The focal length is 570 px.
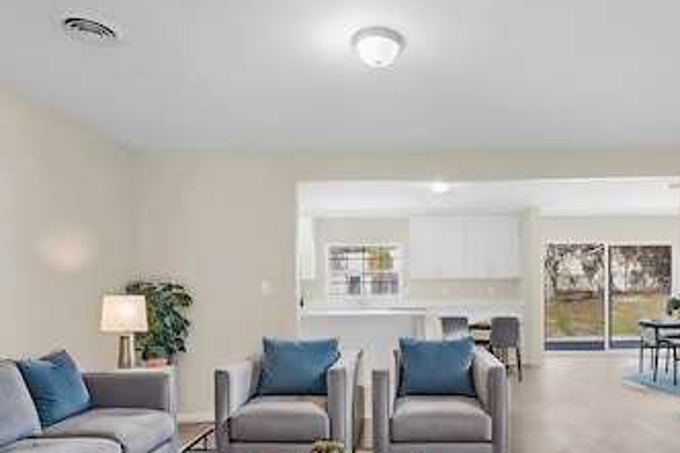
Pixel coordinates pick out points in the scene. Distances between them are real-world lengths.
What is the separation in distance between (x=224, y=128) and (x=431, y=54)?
81.3 inches

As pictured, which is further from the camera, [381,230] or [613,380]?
[381,230]

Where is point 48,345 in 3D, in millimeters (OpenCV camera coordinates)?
(-2003, 853, 4190)

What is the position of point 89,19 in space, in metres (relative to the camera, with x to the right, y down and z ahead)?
(-1.23, -1.01, 3.21)

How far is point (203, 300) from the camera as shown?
543 cm

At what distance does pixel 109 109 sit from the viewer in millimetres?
4507

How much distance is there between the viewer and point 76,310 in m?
4.54

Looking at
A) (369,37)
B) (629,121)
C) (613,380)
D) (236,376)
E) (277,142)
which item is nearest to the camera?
(369,37)

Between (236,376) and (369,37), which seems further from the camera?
(236,376)

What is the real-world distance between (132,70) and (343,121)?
153 cm

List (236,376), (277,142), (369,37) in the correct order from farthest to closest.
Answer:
(277,142) > (236,376) > (369,37)

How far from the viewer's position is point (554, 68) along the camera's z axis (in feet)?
11.6

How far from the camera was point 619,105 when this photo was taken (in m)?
4.07

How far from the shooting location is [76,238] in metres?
4.59

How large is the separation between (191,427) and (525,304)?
557 cm

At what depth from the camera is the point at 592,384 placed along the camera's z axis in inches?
263

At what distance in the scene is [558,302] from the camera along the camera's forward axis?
9.81m

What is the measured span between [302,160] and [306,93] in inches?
55.3

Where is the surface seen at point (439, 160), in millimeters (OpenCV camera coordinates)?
(940, -585, 5334)

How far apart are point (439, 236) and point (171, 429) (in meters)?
6.35

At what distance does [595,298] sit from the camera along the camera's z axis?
9600mm

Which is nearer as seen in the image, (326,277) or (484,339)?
(484,339)

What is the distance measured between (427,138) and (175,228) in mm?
2438
